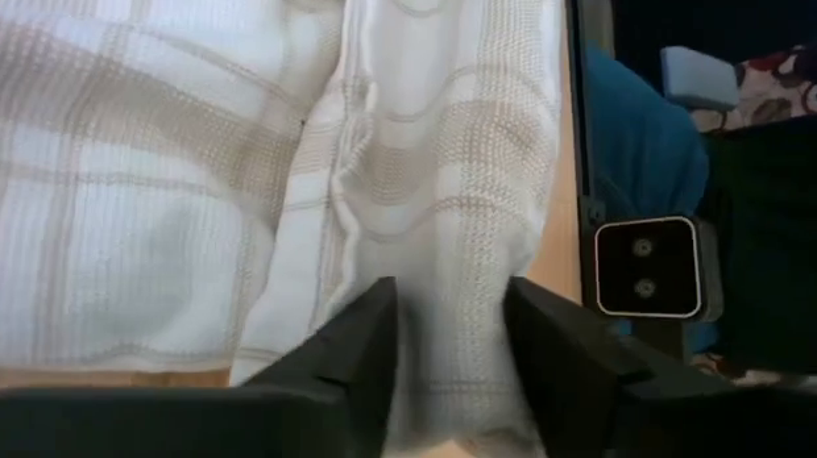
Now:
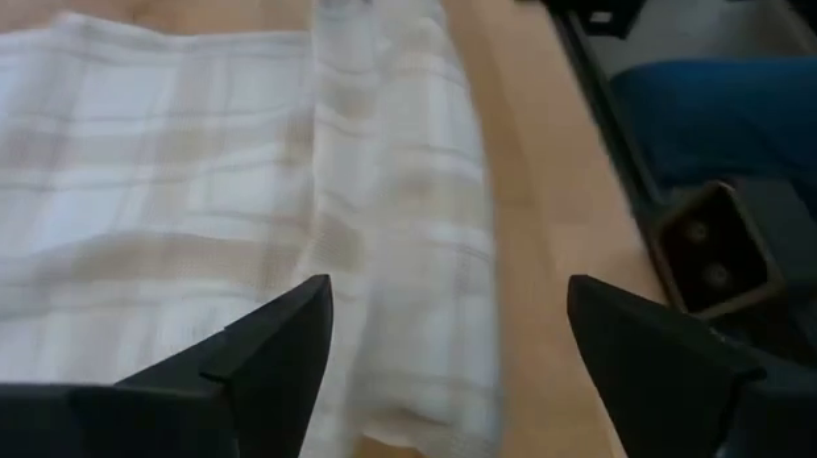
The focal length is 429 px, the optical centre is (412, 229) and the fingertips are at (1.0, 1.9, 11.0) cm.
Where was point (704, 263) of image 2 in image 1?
[638, 277]
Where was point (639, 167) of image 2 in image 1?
[588, 162]
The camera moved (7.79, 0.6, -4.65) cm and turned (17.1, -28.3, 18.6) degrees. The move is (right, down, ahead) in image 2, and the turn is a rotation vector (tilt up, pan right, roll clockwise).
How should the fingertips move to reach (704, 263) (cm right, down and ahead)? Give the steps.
Same point in image 1: (638, 277)
Lens distortion: small
Without the rotation = (638, 277) rotated by (-17.1, 28.3, -18.6) degrees = (1125, 306)
Shift in x = 1125 - 704 = 421 px
Pixels from centre = 1125 - 412 = 713 px
Depth = (focal length × move right - pixels from centre × move ahead) / shift = (429 × 7.79 - 713 × (-4.65)) / 421 = (3341.91 - (-3315.45)) / 421 = 6657.36 / 421 = 15.8 cm
Right of the camera ≈ 10.9 cm
Down from the camera ≈ 1.3 cm
From the fingertips = (right, down, depth) - fingertips = (10.9, 1.3, 15.8) - (1.0, 1.9, 11.0) = (9.9, -0.6, 4.8) cm
Between the fingers? no
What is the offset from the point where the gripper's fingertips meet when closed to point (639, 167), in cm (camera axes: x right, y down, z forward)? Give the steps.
Same point in image 1: (588, 162)
Lens distortion: small
Without the rotation = (588, 162) rotated by (-17.1, 28.3, -18.6) degrees = (891, 173)
Shift in x = 891 - 639 = 252 px
Pixels from centre = 891 - 412 = 479 px
Depth = (focal length × move right - pixels from centre × move ahead) / shift = (429 × 7.79 - 479 × (-4.65)) / 252 = (3341.91 - (-2227.35)) / 252 = 5569.26 / 252 = 22.1 cm
Right of the camera = (x - centre x) × depth / focal length = (639 - 412) × 22.1 / 429 = 11.7 cm
Down from the camera = (y - centre y) × depth / focal length = (167 - 229) × 22.1 / 429 = -3.2 cm
From the fingertips = (right, down, depth) - fingertips = (11.7, -3.2, 22.1) - (1.0, 1.9, 11.0) = (10.7, -5.1, 11.1) cm
Between the fingers? no
